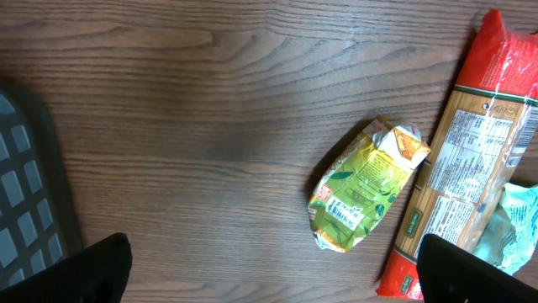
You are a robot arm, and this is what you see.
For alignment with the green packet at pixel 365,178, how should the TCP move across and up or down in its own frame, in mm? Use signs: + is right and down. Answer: 85, 56
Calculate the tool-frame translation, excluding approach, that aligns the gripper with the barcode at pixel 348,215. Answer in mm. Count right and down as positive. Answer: 75, 97
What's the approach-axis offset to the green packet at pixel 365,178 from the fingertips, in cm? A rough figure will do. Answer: 14
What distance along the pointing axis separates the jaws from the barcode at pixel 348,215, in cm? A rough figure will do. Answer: 14
